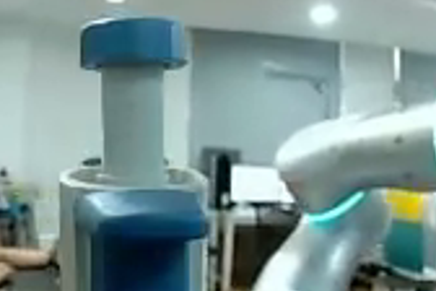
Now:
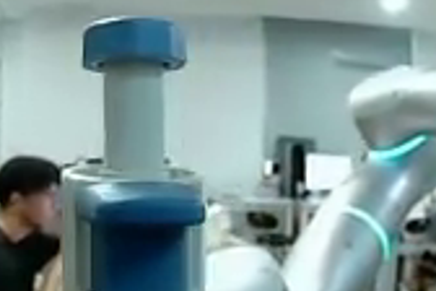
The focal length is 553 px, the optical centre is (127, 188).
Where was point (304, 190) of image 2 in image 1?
[230, 202]
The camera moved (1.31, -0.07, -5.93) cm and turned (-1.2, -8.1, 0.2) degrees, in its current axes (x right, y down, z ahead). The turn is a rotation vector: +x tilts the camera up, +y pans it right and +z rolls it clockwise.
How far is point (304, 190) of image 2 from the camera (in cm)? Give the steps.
In image 1: (230, 202)
Lens distortion: too large to triangulate
Depth ≈ 511.5 cm
